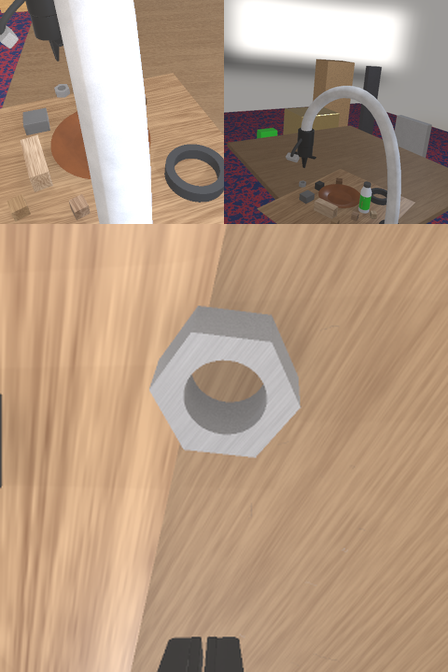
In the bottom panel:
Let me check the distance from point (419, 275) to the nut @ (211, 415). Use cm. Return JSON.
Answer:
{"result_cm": 6.2}
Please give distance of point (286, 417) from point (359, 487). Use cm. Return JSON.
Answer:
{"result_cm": 4.5}
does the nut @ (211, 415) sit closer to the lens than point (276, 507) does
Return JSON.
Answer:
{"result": true}
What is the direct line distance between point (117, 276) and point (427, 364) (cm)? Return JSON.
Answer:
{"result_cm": 8.2}
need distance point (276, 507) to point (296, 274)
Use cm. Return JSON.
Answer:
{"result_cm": 7.2}
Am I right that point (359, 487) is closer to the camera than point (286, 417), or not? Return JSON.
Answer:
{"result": false}
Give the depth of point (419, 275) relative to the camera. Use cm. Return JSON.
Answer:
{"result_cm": 16.3}
